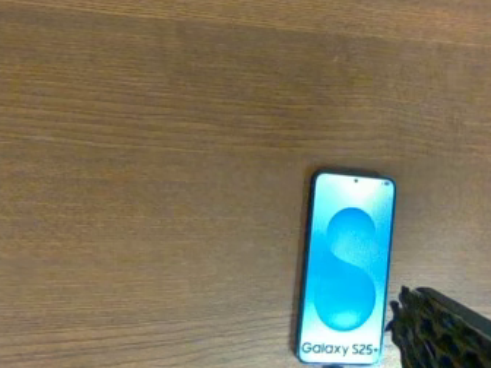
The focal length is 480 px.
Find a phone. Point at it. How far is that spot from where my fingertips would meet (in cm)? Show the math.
Where the fingertips would meet: pixel (181, 309), depth ≈ 9.5 cm
Phone: pixel (352, 197), depth ≈ 39.8 cm
Forward = object depth - fingertip depth = 39.8 - 9.5 = 30.3 cm
Right of the fingertips ≈ 14.1 cm
Down from the fingertips ≈ 1.4 cm
Straight-line distance = √(forward² + right² + down²) = √(30.3² + 14.1² + 1.4²) = 33.4 cm
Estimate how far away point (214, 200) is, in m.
0.383
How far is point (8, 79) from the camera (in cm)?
35.5
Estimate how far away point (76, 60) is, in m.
0.366
